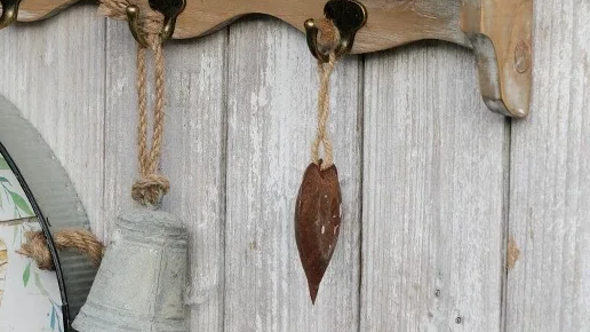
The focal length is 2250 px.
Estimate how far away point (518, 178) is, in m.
1.473
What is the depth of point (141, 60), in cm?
160.6
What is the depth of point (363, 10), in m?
1.509
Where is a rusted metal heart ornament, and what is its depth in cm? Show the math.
Location: (317, 221)
Edges: (312, 302), (319, 164)
Span in the image = √((319 − 312)² + (302 − 164)²) = 138 px
Actual span ≈ 9.4 cm
Depth = focal length × actual span ÷ span in the image = 2250 × 9.4 ÷ 138 = 153.3 cm
